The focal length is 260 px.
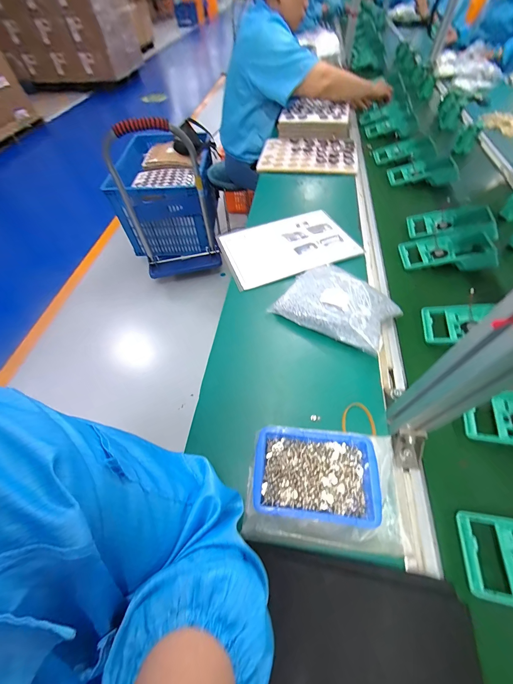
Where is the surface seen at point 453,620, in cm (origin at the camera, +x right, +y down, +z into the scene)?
(19.8, 28.1, 26.7)

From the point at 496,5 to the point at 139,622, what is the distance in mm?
2717

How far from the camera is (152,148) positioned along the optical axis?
61.22 inches

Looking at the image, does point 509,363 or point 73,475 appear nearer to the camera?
point 73,475

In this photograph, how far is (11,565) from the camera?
154 millimetres

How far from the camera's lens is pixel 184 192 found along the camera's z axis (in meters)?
1.236

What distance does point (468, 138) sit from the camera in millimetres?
868

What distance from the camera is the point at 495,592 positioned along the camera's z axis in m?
0.291

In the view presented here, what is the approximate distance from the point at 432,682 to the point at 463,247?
702mm

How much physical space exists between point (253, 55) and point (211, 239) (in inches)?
29.47

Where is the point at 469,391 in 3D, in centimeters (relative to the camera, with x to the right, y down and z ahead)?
(20.7, 4.8, 25.7)

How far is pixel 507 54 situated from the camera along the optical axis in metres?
1.429

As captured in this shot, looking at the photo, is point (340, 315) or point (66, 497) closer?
point (66, 497)

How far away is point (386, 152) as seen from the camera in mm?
885

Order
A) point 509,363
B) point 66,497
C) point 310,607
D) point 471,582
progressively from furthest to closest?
point 471,582
point 310,607
point 509,363
point 66,497

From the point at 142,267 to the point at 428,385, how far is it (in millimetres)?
1681

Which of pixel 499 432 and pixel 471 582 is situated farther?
pixel 499 432

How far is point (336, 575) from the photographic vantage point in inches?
11.27

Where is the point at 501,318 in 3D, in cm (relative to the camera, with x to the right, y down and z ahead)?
(19.1, -1.9, 20.7)

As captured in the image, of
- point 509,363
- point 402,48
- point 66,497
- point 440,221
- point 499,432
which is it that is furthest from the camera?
point 402,48

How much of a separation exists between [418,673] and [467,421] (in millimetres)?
290

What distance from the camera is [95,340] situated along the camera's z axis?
1.901 meters

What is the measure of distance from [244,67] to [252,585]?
148.8 cm
